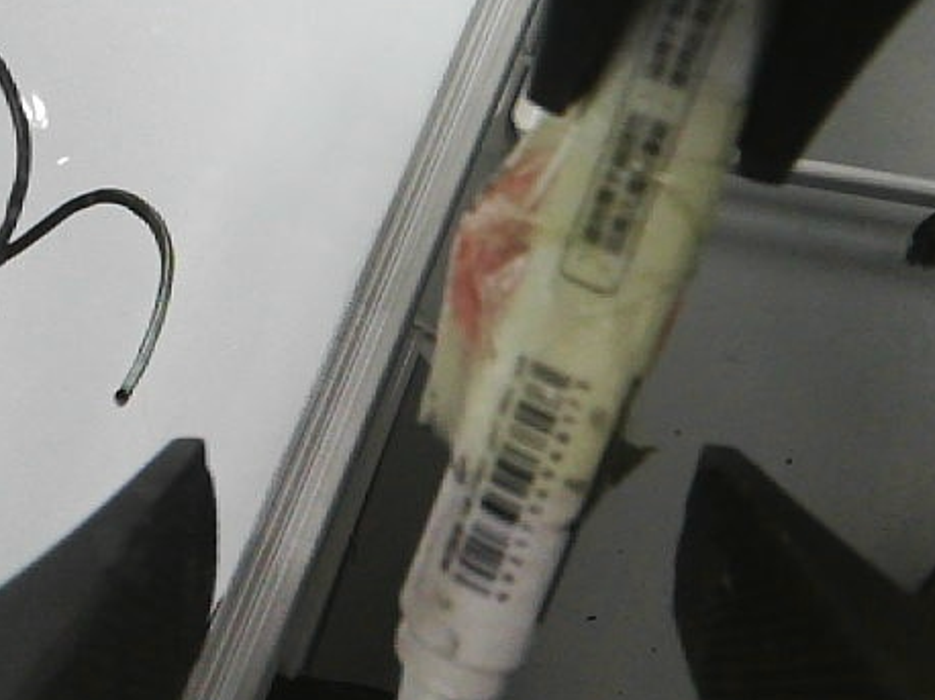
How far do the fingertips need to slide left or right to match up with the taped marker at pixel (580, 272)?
Right: 1.3 cm
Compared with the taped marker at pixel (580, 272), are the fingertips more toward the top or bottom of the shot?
Bottom
